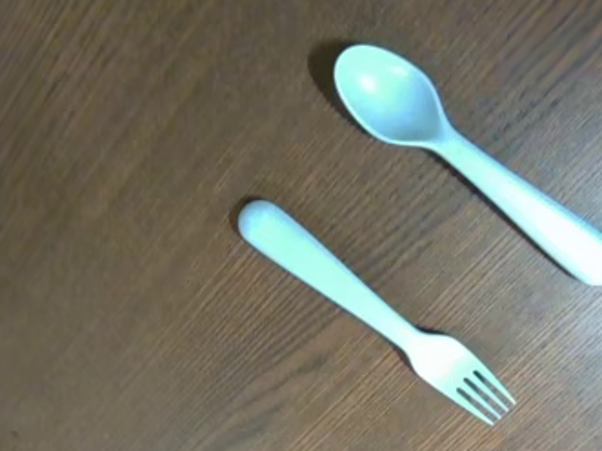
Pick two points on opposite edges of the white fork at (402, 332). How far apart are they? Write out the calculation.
True size ≈ 16.8 cm
Opposite edges: (241, 211), (507, 410)
Apparent size = √((507 − 241)² + (410 − 211)²) = 332 px
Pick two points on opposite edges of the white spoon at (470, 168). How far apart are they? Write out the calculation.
True size ≈ 15.7 cm
Opposite edges: (343, 55), (599, 284)
Apparent size = √((599 − 343)² + (284 − 55)²) = 343 px
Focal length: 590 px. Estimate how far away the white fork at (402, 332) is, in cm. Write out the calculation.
Distance = focal length × true size ÷ apparent size = 590 × 16.8 ÷ 332 = 29.9 cm
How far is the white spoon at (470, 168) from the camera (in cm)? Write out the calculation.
Distance = focal length × true size ÷ apparent size = 590 × 15.7 ÷ 343 = 27.0 cm
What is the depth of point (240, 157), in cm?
28.0
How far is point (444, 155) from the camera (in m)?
0.26
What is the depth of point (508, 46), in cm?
25.6
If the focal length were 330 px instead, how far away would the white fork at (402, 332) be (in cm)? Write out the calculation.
Distance = focal length × true size ÷ apparent size = 330 × 16.8 ÷ 332 = 16.7 cm
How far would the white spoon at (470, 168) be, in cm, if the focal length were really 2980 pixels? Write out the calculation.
Distance = focal length × true size ÷ apparent size = 2980 × 15.7 ÷ 343 = 136.4 cm
